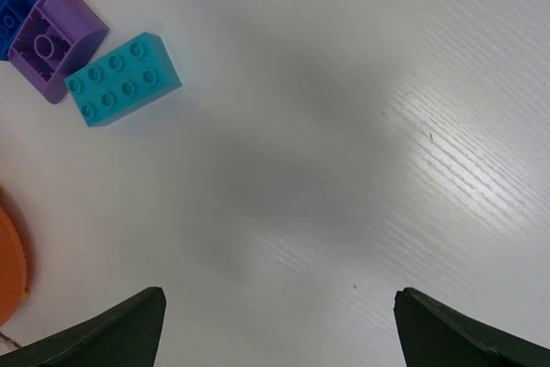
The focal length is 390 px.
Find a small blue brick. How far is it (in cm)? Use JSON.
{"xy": [136, 72], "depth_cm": 23.0}
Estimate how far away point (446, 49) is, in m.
0.213
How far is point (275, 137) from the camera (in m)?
0.245
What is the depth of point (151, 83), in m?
0.227
